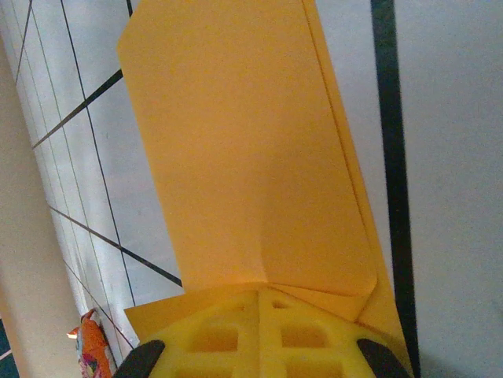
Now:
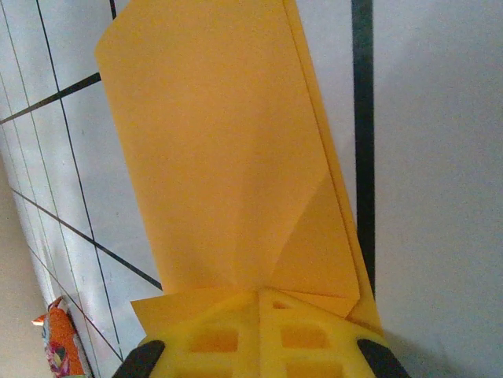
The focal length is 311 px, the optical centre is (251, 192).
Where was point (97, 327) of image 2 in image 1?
[125, 336]
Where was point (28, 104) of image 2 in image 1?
[60, 119]
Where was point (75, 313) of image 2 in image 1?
[107, 326]
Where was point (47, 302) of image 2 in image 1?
[81, 314]
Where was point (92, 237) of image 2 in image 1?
[119, 244]
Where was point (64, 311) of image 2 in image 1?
[96, 323]
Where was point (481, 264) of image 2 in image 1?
out of view
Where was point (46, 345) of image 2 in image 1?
[80, 357]
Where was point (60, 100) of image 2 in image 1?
[86, 108]
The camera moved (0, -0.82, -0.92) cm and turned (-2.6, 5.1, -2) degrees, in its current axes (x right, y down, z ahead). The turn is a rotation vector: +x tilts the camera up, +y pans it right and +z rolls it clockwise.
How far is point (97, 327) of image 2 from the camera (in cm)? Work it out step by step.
Match in image 1: (125, 336)
Lens distortion: small
Corrected for the turn = (125, 336) rotated by (2.6, -5.1, 2) degrees = (89, 320)
Parallax in x = 89 - 97 = -8 px, too small to triangulate
Depth by eye: about 28.1 cm
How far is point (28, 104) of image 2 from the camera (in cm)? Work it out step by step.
Match in image 1: (60, 119)
Lens distortion: small
Corrected for the turn = (60, 119) rotated by (2.6, -5.1, 2) degrees = (20, 91)
Parallax in y = 91 - 104 = -13 px
Pixels from centre = 91 - 192 = -101 px
Depth = (focal length * move down - pixels from centre * move ahead) / parallax = (311 * (-0.82) - (-101) * (-0.92)) / (-13) = (-255.02 - 92.92) / (-13) = -347.94 / (-13) = 26.8 cm
